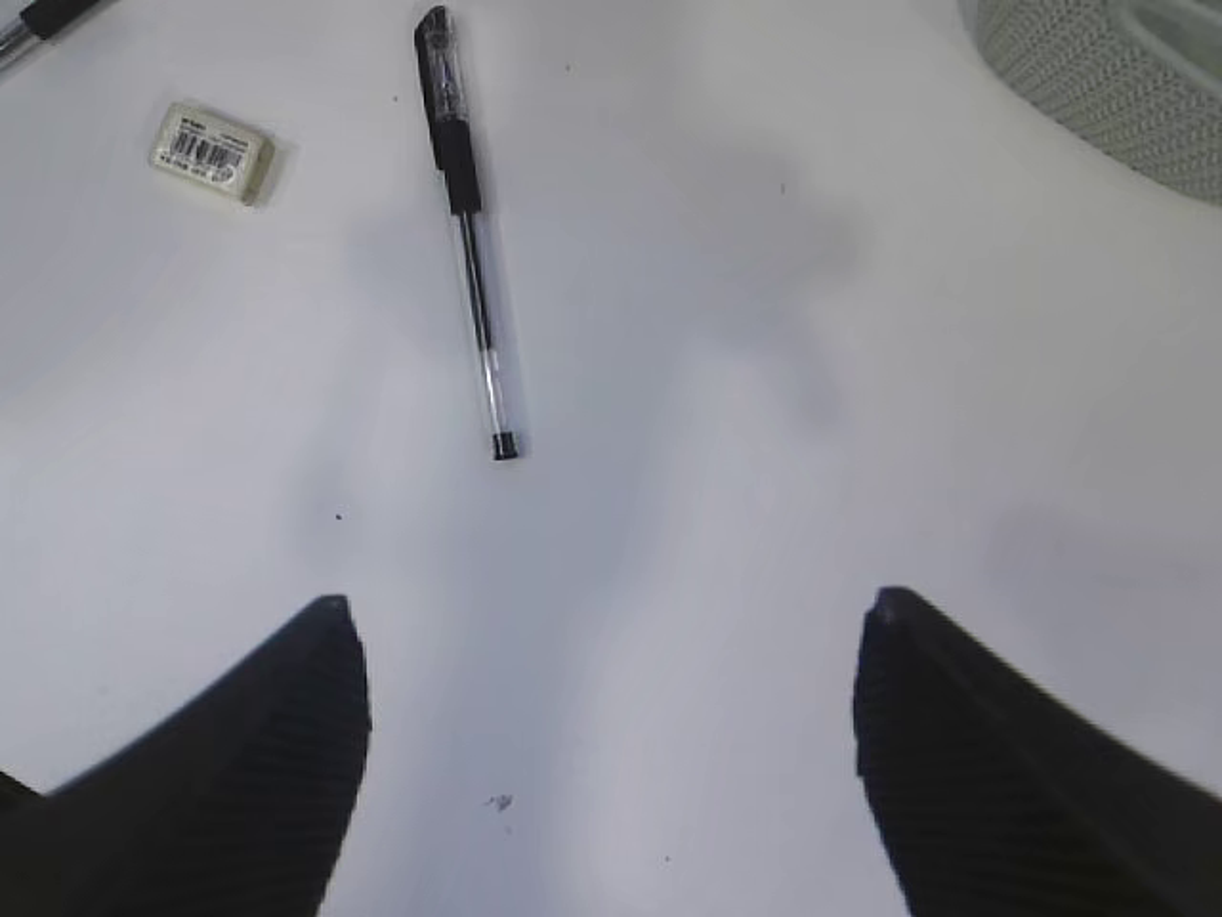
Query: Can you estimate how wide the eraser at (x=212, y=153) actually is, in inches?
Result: about 0.9 inches
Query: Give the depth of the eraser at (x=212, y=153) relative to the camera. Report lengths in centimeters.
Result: about 30.7 centimeters
